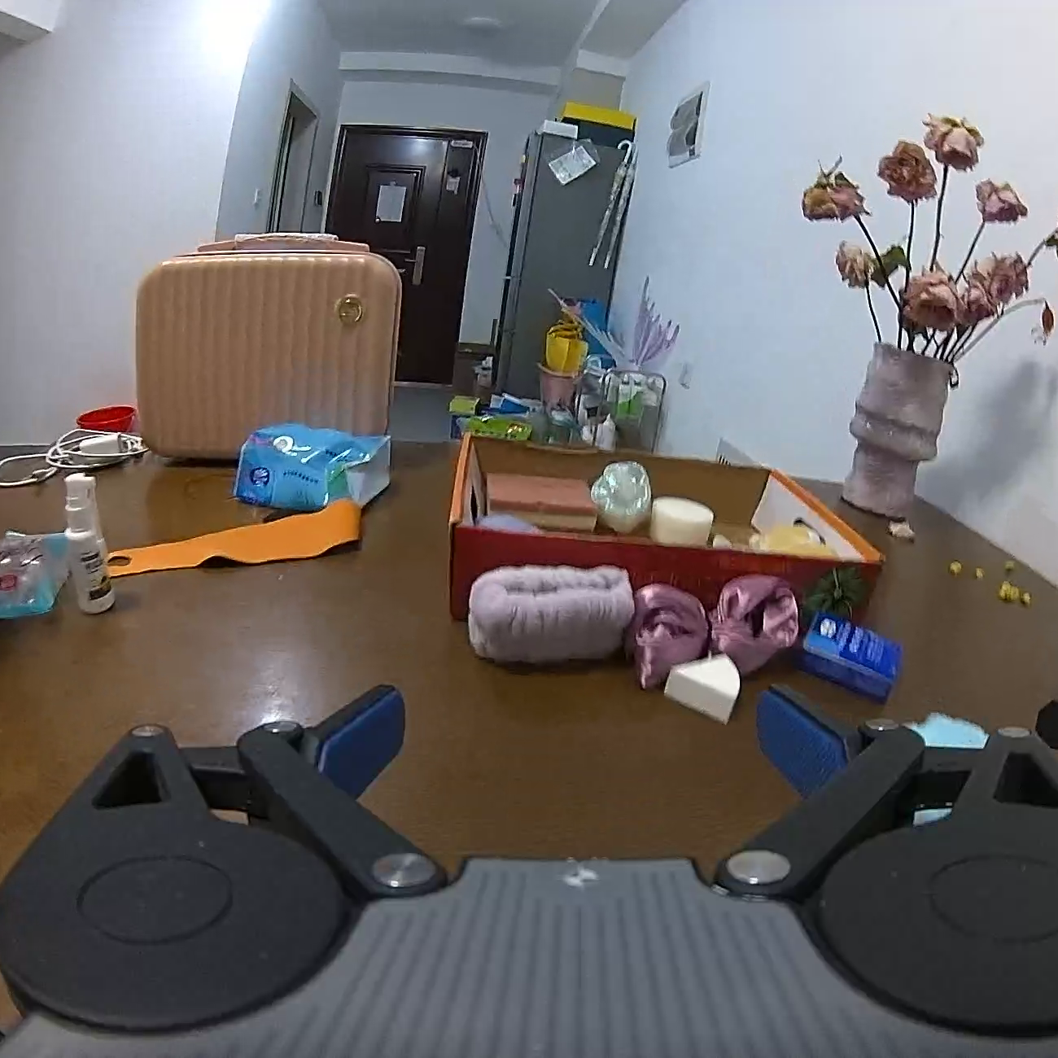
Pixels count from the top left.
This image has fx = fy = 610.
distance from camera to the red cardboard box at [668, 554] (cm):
39.7
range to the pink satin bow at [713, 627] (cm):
38.8
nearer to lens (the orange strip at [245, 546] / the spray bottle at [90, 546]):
spray bottle
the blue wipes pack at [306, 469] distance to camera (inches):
19.8
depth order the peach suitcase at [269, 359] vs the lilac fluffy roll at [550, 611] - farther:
peach suitcase
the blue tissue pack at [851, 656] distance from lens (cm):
38.7
